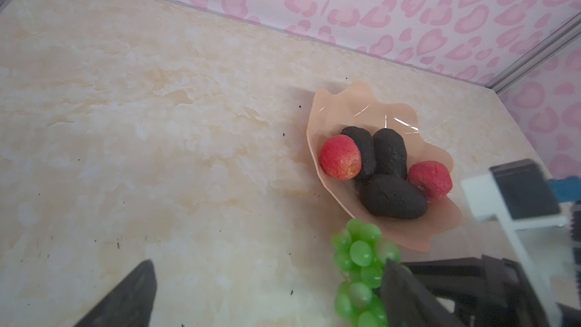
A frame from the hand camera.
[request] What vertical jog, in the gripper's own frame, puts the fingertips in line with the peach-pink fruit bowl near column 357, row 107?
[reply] 9.2 centimeters down
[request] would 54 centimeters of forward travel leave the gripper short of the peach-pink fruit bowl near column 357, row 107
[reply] Nope
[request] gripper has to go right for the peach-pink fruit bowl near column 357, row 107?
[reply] Yep
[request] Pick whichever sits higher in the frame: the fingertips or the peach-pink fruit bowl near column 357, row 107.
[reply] The peach-pink fruit bowl near column 357, row 107
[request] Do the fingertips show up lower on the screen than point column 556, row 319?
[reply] Nope
